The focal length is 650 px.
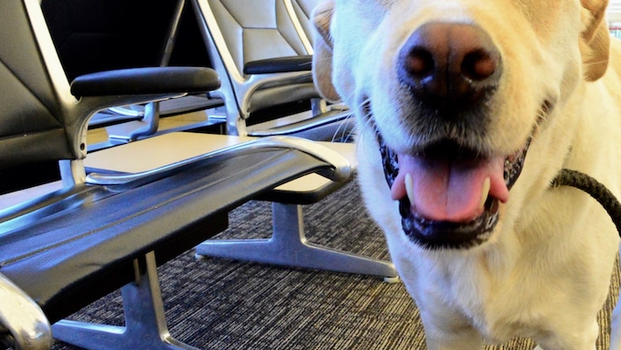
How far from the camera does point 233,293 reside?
2.38 metres

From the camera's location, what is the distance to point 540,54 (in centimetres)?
90

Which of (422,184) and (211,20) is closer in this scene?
(422,184)

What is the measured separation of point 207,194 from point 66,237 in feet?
1.05

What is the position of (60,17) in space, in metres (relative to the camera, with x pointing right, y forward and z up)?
(-0.96, 2.54, 0.60)

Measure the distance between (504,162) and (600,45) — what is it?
1.19ft

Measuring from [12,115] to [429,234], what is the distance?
4.28ft

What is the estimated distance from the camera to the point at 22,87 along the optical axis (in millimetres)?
1793

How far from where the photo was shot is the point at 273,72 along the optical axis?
2.72 metres

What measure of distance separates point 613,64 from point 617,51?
119mm

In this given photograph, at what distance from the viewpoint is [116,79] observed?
5.53ft

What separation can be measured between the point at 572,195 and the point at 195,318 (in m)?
1.45

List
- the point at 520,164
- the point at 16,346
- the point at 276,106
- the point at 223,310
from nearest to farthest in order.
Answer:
the point at 16,346
the point at 520,164
the point at 223,310
the point at 276,106

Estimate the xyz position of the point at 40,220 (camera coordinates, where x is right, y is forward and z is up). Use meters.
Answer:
(-0.55, 1.33, -0.09)

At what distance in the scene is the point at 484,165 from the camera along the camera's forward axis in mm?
883

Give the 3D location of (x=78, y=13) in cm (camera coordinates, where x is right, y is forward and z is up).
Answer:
(-91, 260, 63)

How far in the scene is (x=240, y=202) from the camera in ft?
4.53

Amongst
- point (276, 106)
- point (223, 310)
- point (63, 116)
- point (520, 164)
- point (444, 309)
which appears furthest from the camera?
point (276, 106)

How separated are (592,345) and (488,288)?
0.81 feet

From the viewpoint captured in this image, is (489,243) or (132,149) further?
(132,149)

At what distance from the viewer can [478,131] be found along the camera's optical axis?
0.83m

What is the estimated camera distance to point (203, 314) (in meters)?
2.20

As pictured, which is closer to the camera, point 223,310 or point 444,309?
point 444,309
